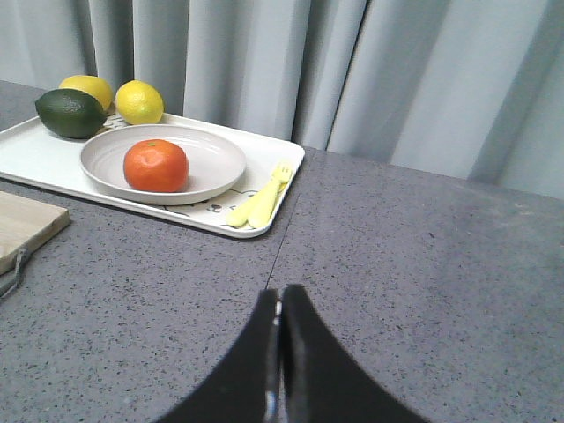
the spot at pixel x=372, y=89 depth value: 0.66 meters
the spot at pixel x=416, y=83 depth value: 0.66 meters
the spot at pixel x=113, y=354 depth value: 0.32 meters
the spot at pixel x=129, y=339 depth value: 0.33 meters
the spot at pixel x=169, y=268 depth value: 0.41 meters
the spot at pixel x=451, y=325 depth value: 0.40 meters
